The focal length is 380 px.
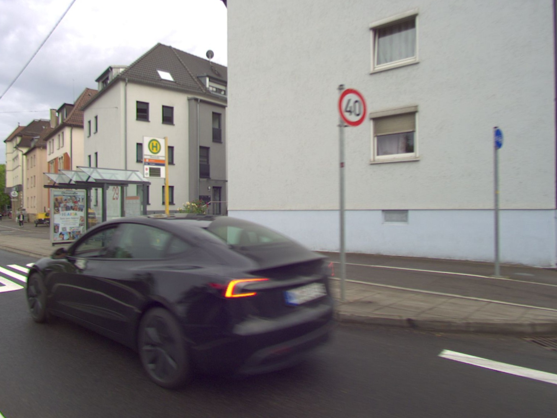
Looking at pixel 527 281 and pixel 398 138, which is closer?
pixel 527 281

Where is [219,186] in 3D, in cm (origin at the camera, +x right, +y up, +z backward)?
(-464, 173, -2931)

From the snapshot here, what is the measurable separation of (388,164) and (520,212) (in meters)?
3.32

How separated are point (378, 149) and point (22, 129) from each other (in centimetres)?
7935

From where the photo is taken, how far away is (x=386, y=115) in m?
11.3

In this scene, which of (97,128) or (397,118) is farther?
(97,128)

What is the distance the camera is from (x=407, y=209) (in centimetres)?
1099

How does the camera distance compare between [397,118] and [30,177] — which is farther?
[30,177]

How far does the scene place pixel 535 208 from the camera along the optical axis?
9376 millimetres

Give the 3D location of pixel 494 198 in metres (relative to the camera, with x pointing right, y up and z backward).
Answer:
(5.22, 0.26, -9.81)

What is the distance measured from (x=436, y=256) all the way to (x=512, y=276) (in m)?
1.70

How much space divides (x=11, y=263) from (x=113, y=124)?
16.8m

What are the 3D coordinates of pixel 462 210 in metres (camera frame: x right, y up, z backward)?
(4.67, -0.04, -10.23)

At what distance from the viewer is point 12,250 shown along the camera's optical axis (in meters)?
13.5

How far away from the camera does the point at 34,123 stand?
66.8m

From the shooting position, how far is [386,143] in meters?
11.7

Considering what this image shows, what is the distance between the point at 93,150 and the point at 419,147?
2537 centimetres

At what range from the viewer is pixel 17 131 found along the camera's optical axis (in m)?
69.3

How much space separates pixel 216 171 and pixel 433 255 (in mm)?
20957

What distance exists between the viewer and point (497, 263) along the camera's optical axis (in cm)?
962

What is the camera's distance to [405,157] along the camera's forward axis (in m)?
11.1

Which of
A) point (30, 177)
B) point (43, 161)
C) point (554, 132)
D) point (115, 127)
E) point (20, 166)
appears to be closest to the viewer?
point (554, 132)

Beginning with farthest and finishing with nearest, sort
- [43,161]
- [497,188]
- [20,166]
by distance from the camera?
[20,166]
[43,161]
[497,188]
